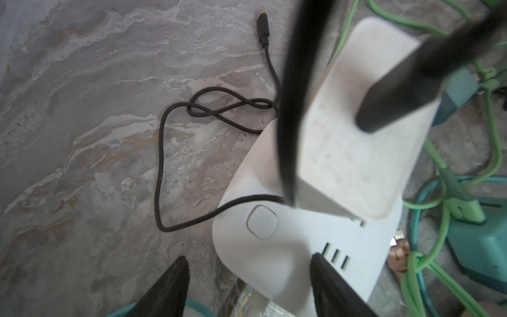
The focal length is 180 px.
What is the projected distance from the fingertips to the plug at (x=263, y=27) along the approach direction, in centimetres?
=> 11.1
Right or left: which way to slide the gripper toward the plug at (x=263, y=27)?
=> right
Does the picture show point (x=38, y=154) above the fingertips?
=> yes
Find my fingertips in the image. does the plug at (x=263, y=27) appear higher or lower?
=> higher
